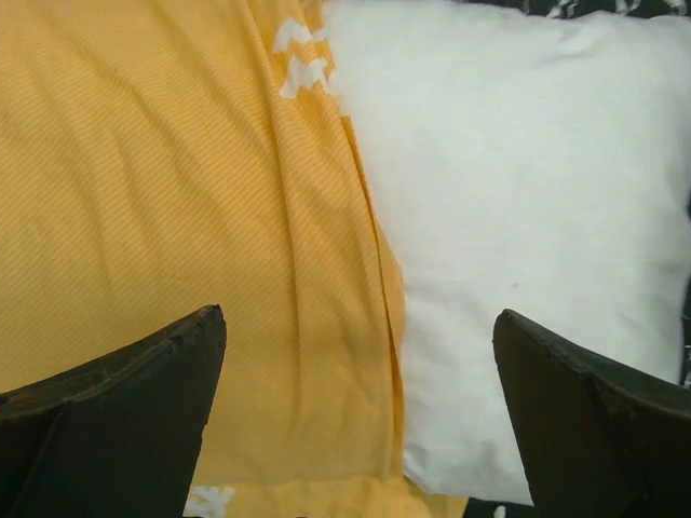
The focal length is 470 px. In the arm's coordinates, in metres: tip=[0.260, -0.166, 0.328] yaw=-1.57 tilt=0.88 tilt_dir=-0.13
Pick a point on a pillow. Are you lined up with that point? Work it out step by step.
Pillow: at (532, 194)
Spot straight below the gripper: (340, 303)
Gap right in the image ≈ 0.096 m
Gap up in the image ≈ 0.051 m
Image right, in the arm's axes = (cos(yaw), sin(yaw)) = (cos(-1.57), sin(-1.57)) = (0.001, -1.000)
Image up, in the arm's axes = (-sin(yaw), cos(yaw)) = (1.000, 0.001)
Move = gap right * image right + gap up * image up = 0.096 * (0.001, -1.000) + 0.051 * (1.000, 0.001) = (0.051, -0.096) m
Goal = tip + move = (0.260, -0.166) + (0.051, -0.096) = (0.311, -0.262) m
Distance to move = sqrt(0.051^2 + (-0.096)^2) = 0.109 m
Lined up (within 0.02 m)? 0.109 >= 0.02, so no
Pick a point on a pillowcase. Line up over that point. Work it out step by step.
Pillowcase: at (111, 162)
Spot straight below the gripper: (340, 303)
Gap right in the image ≈ -0.101 m
Gap up in the image ≈ 0.062 m
Image right, in the arm's axes = (cos(yaw), sin(yaw)) = (cos(-1.57), sin(-1.57)) = (0.001, -1.000)
Image up, in the arm's axes = (-sin(yaw), cos(yaw)) = (1.000, 0.001)
Move = gap right * image right + gap up * image up = -0.101 * (0.001, -1.000) + 0.062 * (1.000, 0.001) = (0.062, 0.101) m
Goal = tip + move = (0.260, -0.166) + (0.062, 0.101) = (0.322, -0.065) m
Distance to move = sqrt(0.062^2 + 0.101^2) = 0.119 m
Lined up before moving (within 0.02 m)? 0.119 >= 0.02, so no
